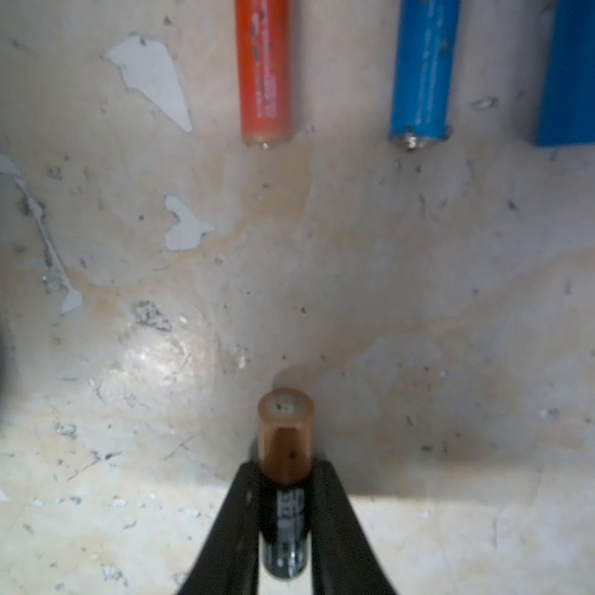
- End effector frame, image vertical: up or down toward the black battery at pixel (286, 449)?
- Up, in the camera frame.
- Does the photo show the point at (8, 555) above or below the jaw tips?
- The point at (8, 555) appears below the jaw tips in the photo.
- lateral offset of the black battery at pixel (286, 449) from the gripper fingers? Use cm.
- Approximately 0.3 cm to the right.
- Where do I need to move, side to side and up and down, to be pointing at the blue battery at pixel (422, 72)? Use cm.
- Jog 2.6 cm to the right and 9.4 cm up.
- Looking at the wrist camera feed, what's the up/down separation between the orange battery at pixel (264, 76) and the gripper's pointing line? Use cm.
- Nudge it 9.3 cm up.
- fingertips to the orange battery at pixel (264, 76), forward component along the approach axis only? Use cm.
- About 0.5 cm, forward only.
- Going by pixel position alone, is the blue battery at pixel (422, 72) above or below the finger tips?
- The blue battery at pixel (422, 72) appears above the finger tips in the image.
